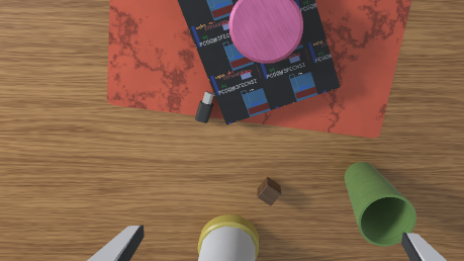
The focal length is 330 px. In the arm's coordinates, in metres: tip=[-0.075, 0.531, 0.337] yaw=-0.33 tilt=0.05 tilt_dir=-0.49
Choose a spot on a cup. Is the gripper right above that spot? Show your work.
Cup: pixel (382, 212)
Going straight down, the gripper lands at: (264, 84)
Error right in the picture ≈ 0.159 m
Error up in the picture ≈ -0.164 m
Picture right, in the arm's axes = (cos(yaw), sin(yaw)) = (cos(-0.33), sin(-0.33)) = (0.946, -0.324)
Picture up, in the arm's axes = (-sin(yaw), cos(yaw)) = (0.324, 0.946)
Move = error right × picture right + error up × picture up = 0.159 × (0.946, -0.324) + (-0.164) × (0.324, 0.946) = (0.097, -0.207) m
Target = tip + move = (-0.075, 0.531) + (0.097, -0.207) = (0.022, 0.324) m
Length of the move = √(0.097² + (-0.207)²) = 0.229 m
Lined up (within 0.02 m)? 0.229 ≥ 0.02, so no
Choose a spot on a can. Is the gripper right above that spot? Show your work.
Can: pixel (266, 25)
Going straight down, the gripper lands at: (264, 84)
Error right in the picture ≈ 0.002 m
Error up in the picture ≈ 0.076 m
Picture right, in the arm's axes = (cos(yaw), sin(yaw)) = (cos(-0.33), sin(-0.33)) = (0.946, -0.324)
Picture up, in the arm's axes = (-sin(yaw), cos(yaw)) = (0.324, 0.946)
Move = error right × picture right + error up × picture up = 0.002 × (0.946, -0.324) + 0.076 × (0.324, 0.946) = (0.027, 0.071) m
Target = tip + move = (-0.075, 0.531) + (0.027, 0.071) = (-0.048, 0.602) m
Length of the move = √(0.027² + 0.071²) = 0.076 m
Lined up (within 0.02 m)? 0.076 ≥ 0.02, so no
